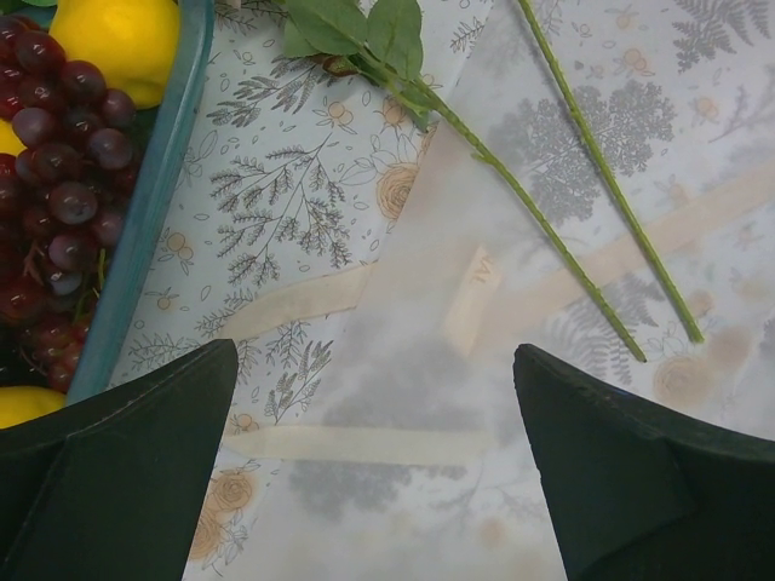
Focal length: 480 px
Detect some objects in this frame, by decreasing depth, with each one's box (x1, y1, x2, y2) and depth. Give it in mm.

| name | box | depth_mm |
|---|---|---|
| beige masking tape strip | [223, 426, 496, 466] | 332 |
| beige masking tape strip | [487, 160, 775, 344] | 327 |
| beige masking tape strip | [443, 246, 503, 356] | 324 |
| translucent plastic sheet | [229, 0, 775, 581] | 324 |
| beige masking tape strip | [219, 264, 373, 341] | 322 |
| yellow lemon | [50, 0, 180, 109] | 244 |
| blue tray | [67, 0, 214, 404] | 232 |
| red grape bunch | [0, 16, 142, 392] | 221 |

